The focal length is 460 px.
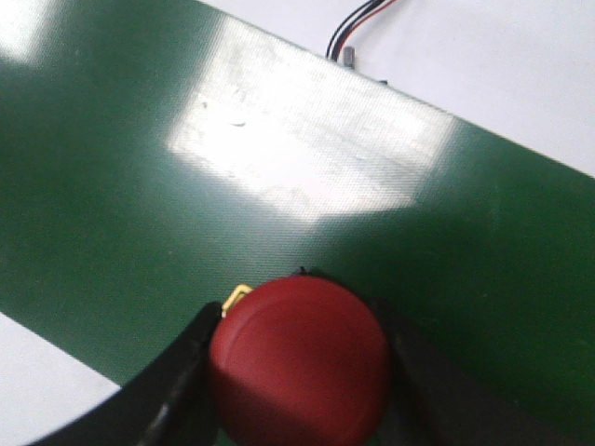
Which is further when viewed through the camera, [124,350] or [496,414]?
[124,350]

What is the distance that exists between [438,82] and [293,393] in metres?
0.195

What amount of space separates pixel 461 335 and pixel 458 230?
3.6 cm

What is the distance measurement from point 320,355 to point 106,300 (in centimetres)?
12.2

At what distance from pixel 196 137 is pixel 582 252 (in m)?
0.142

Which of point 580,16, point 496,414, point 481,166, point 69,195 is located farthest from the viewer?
point 580,16

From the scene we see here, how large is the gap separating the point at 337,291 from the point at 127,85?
134 mm

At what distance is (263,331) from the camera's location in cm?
8.9

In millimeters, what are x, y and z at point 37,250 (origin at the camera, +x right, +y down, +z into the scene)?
(-104, 11, 184)

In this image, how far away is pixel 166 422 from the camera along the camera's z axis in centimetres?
6.7

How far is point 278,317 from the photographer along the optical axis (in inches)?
3.56

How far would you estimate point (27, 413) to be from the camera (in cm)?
26.2

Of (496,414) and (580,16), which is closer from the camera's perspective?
(496,414)

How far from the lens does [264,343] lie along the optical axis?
3.47 inches

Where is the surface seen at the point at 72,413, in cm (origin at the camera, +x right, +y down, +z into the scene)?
(-12.5, 10.6, 25.8)

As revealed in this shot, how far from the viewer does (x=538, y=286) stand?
158mm

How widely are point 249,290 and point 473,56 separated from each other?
166 mm

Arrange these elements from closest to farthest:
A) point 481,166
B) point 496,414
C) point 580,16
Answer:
1. point 496,414
2. point 481,166
3. point 580,16

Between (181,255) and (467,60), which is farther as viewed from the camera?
(467,60)

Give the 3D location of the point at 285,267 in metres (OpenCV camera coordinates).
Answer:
(-0.005, 0.017, 0.171)

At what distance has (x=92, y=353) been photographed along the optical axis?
0.180 metres

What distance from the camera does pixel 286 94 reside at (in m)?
0.171

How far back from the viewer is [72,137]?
7.23 inches
